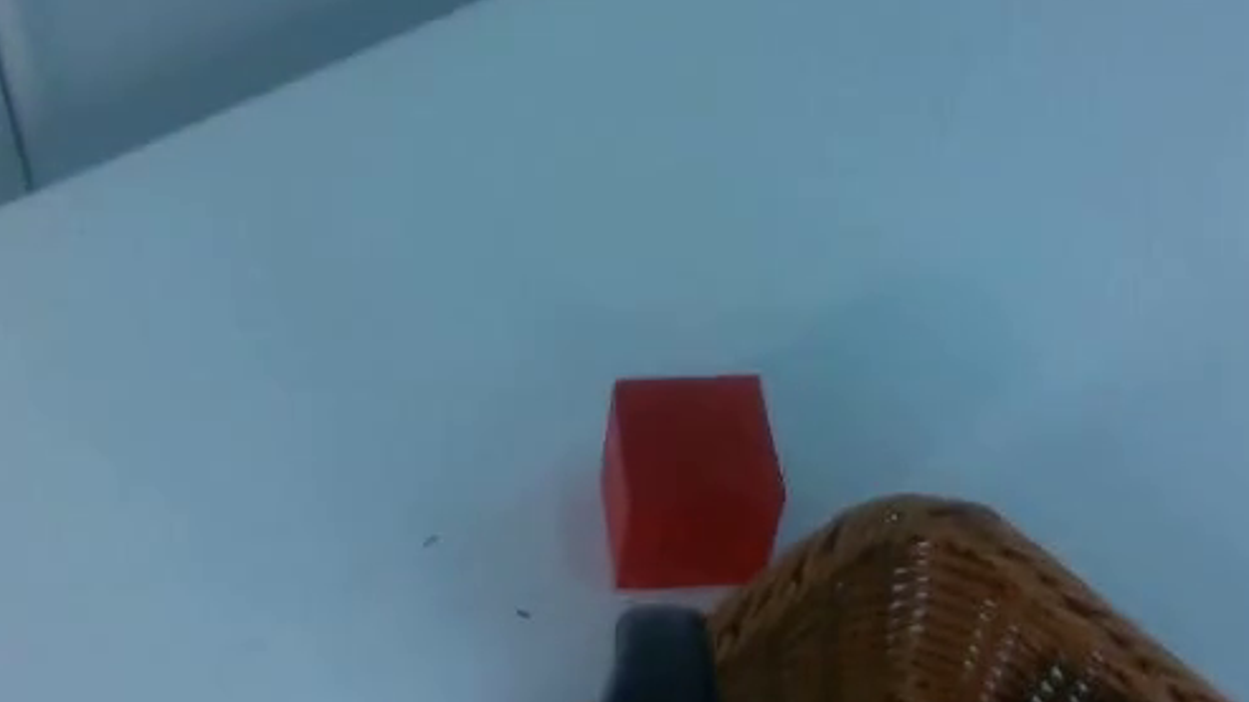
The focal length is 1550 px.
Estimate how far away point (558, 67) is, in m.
0.693
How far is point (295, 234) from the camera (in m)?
0.612
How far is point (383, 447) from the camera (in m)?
0.539
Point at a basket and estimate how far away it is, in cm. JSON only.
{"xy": [918, 614], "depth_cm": 45.4}
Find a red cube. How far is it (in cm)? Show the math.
Pixel: (692, 467)
Endpoints: (689, 377), (697, 587)
Apparent span = √((697 − 689)² + (587 − 377)²) = 210 px
Actual span ≈ 6.7 cm
Distance from the camera = focal length × actual span ÷ apparent span = 1550 × 6.7 ÷ 210 = 49.5 cm
